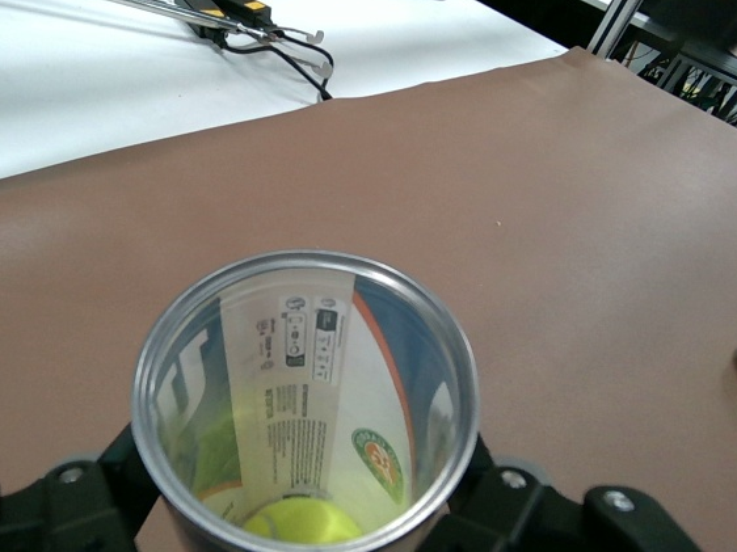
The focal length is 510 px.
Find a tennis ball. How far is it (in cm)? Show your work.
Position in the image: (293, 519)
Edges: (247, 520), (353, 520)
Apparent size = 353 - 247 = 106 px
Real size ~ 3.7 cm
Depth = focal length * real size / apparent size = 510 * 3.7 / 106 = 17.8 cm
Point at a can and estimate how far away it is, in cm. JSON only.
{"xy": [304, 374], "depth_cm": 16.0}
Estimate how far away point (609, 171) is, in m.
0.681
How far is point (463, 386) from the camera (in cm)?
12.5
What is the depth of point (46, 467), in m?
0.271
